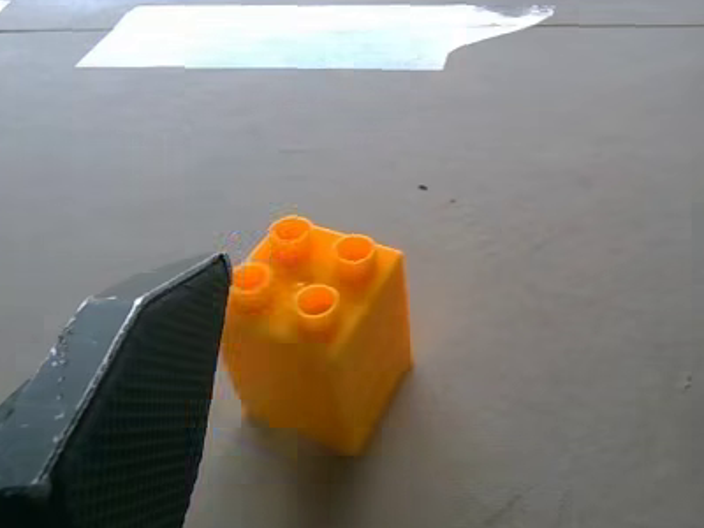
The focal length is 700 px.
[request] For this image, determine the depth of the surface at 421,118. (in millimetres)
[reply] That's 236 millimetres.
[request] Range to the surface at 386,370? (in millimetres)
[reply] The surface at 386,370 sits about 147 millimetres away.
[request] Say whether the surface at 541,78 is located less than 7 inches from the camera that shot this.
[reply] Nope.
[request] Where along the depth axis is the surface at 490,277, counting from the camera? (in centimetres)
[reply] Close to 17.5 centimetres.
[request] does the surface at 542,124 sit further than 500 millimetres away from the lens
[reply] Nope.
